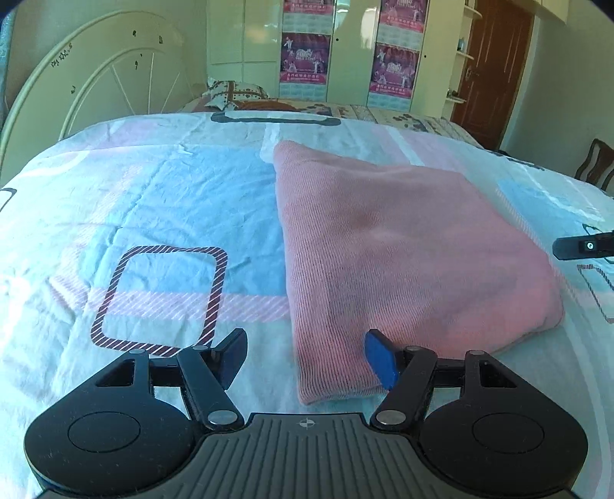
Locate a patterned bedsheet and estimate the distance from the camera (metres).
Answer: (x=154, y=200), 0.282 metres
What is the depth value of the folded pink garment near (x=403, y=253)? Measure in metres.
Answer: 0.201 metres
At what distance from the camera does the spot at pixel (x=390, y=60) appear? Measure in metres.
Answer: 1.852 metres
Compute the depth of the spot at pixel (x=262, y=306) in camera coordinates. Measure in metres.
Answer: 0.206 metres
